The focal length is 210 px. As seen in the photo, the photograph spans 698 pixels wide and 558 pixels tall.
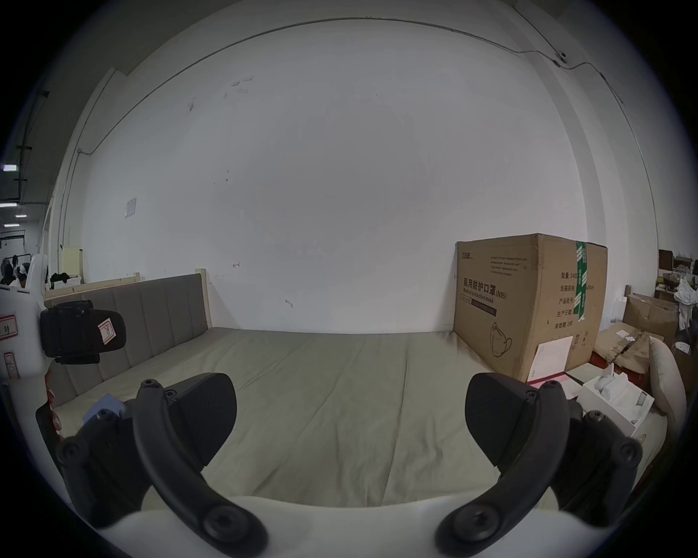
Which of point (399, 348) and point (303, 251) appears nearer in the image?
point (399, 348)

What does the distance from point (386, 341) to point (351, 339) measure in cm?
17.7

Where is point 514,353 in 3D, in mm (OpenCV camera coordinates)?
(551, 247, 510)

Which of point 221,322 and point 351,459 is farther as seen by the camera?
point 221,322

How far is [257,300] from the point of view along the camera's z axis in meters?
1.128

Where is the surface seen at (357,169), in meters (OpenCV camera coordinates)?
(0.046, -0.594, 1.014)

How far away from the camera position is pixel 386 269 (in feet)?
3.496

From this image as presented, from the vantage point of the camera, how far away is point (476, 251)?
0.818m

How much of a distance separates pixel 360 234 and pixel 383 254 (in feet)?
0.523

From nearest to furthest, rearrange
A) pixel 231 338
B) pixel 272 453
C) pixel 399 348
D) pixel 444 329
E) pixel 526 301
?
pixel 272 453 < pixel 526 301 < pixel 399 348 < pixel 231 338 < pixel 444 329

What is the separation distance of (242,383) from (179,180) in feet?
4.907

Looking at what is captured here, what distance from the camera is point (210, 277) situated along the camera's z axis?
1.134 m

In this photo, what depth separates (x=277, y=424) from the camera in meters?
0.421

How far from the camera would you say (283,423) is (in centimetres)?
43.0

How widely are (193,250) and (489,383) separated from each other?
1.547m

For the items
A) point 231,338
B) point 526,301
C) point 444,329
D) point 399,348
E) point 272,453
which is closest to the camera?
point 272,453

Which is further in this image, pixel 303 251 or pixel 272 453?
pixel 303 251

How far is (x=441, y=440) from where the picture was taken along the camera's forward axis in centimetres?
35.2

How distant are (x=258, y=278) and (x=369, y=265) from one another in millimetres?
631

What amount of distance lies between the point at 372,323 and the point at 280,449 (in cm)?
82.1

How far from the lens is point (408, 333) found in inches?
42.20

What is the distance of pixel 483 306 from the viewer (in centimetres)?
75.8

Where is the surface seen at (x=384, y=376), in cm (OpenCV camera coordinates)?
(12.5, 33.9, 66.5)
